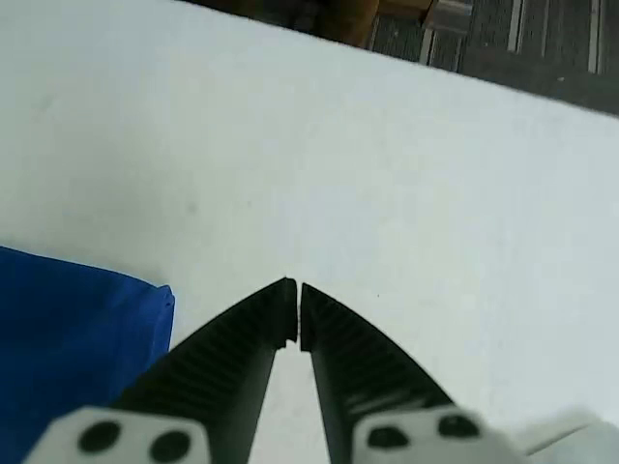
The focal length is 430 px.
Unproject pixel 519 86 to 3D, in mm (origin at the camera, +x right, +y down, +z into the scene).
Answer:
(505, -369, 1108)

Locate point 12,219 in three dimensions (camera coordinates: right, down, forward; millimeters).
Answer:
(-204, -8, 290)

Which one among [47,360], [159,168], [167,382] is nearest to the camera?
[167,382]

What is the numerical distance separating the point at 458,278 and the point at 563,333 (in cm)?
7.7

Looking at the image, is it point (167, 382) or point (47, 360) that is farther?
point (47, 360)

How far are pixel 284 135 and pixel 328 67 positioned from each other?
0.067m

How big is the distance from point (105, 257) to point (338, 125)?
18.5 cm

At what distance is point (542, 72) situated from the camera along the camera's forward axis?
3.688 ft

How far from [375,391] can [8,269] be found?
27.8cm

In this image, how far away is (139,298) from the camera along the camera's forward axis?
10.76 inches

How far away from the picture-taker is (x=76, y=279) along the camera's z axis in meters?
0.273

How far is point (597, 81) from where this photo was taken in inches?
44.49

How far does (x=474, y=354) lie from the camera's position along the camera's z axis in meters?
0.286

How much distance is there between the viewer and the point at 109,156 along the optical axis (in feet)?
1.002

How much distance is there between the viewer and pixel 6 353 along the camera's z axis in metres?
0.265

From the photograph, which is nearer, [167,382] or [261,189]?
[167,382]

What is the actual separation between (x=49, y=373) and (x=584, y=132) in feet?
1.323

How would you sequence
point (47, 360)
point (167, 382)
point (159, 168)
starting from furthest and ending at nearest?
point (159, 168) > point (47, 360) > point (167, 382)

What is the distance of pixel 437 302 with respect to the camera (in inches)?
11.56

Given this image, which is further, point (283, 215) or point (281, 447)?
point (283, 215)

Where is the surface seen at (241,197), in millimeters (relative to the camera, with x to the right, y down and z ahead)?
(-55, -24, 304)

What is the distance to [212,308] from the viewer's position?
283 mm

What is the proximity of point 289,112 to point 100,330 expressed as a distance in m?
0.194
